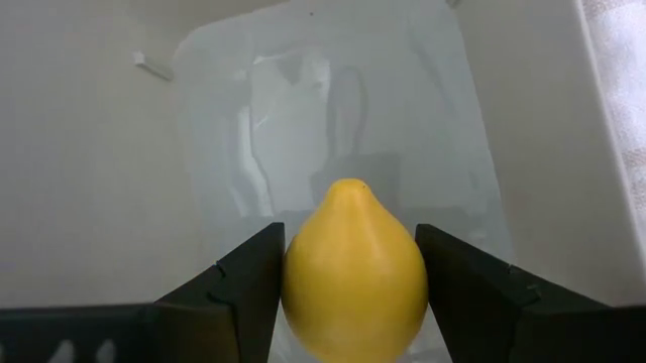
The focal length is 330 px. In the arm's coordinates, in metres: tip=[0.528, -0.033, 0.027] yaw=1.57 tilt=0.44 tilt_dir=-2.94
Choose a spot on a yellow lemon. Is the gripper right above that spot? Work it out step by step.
Yellow lemon: at (352, 292)
Going straight down, the gripper lands at: (355, 241)
Gap right in the image ≈ -0.001 m
Gap up in the image ≈ -0.010 m
Image right, in the arm's axes = (cos(yaw), sin(yaw)) = (cos(1.57), sin(1.57)) = (0.001, 1.000)
Image up, in the arm's axes = (-sin(yaw), cos(yaw)) = (-1.000, 0.001)
Move = gap right · image right + gap up · image up = -0.001 · (0.001, 1.000) + (-0.010) · (-1.000, 0.001) = (0.010, -0.001) m
Target = tip + move = (0.528, -0.033) + (0.010, -0.001) = (0.538, -0.034) m
Distance to move = √(0.010² + (-0.001)²) = 0.010 m
Lined up (within 0.02 m)? 0.010 < 0.02, so yes
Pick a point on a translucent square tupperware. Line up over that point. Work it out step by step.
Translucent square tupperware: at (333, 120)
Going straight down, the gripper lands at: (355, 241)
Gap right in the image ≈ -0.008 m
Gap up in the image ≈ 0.043 m
Image right, in the arm's axes = (cos(yaw), sin(yaw)) = (cos(1.57), sin(1.57)) = (0.001, 1.000)
Image up, in the arm's axes = (-sin(yaw), cos(yaw)) = (-1.000, 0.001)
Move = gap right · image right + gap up · image up = -0.008 · (0.001, 1.000) + 0.043 · (-1.000, 0.001) = (-0.043, -0.008) m
Target = tip + move = (0.528, -0.033) + (-0.043, -0.008) = (0.485, -0.041) m
Distance to move = √((-0.043)² + (-0.008)²) = 0.044 m
Lined up before the move (within 0.02 m)? 0.044 ≥ 0.02, so no
